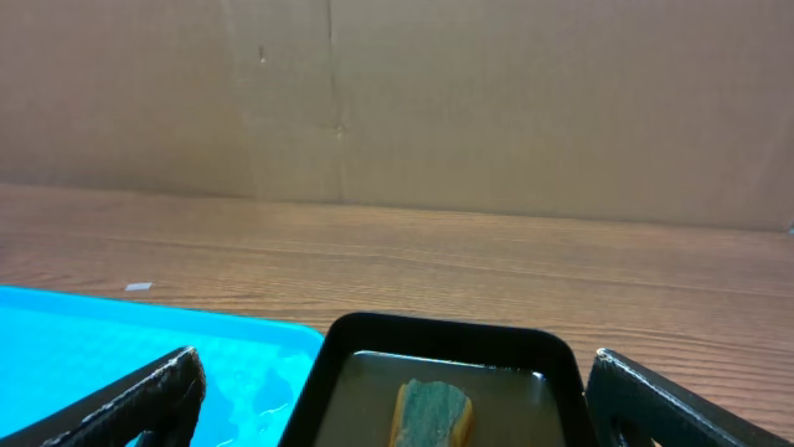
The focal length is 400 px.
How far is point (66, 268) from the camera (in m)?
0.480
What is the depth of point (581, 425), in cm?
25.9
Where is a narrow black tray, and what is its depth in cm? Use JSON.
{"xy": [434, 333], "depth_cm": 33.2}
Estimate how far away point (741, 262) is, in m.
0.494
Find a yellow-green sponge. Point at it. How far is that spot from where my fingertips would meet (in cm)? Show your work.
Where the fingertips would meet: pixel (392, 369), depth ~ 9.5 cm
Yellow-green sponge: pixel (434, 417), depth ~ 26.8 cm
Ahead = object depth - fingertip depth = 26.8 - 9.5 = 17.3 cm
Right of the fingertips ~ 2.8 cm
Down from the fingertips ~ 9.6 cm
Straight-line distance = sqrt(ahead**2 + right**2 + down**2) = sqrt(17.3**2 + 2.8**2 + 9.6**2) = 20.0 cm
